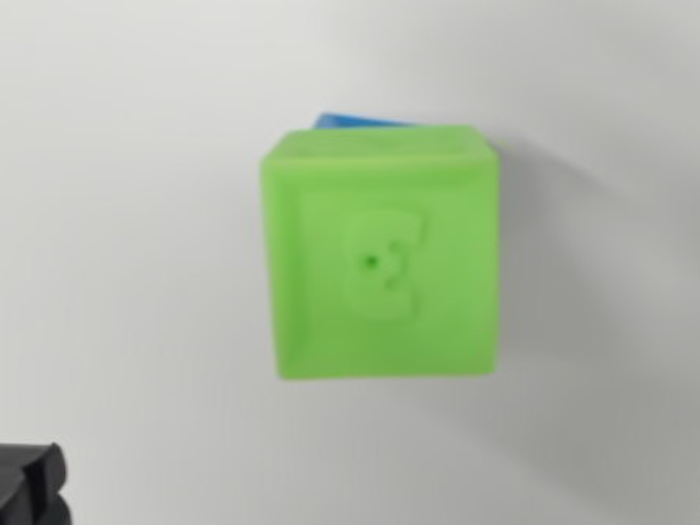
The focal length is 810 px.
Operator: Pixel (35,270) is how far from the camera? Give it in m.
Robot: The depth is 0.304 metres.
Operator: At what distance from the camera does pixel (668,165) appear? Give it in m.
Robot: 0.278 metres.
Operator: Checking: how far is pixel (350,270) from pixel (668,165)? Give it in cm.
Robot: roughly 14.6 centimetres
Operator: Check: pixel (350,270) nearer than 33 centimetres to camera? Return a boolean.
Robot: true
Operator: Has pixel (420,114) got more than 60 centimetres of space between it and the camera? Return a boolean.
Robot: false
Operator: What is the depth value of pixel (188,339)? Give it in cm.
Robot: 30.8 centimetres, roughly.
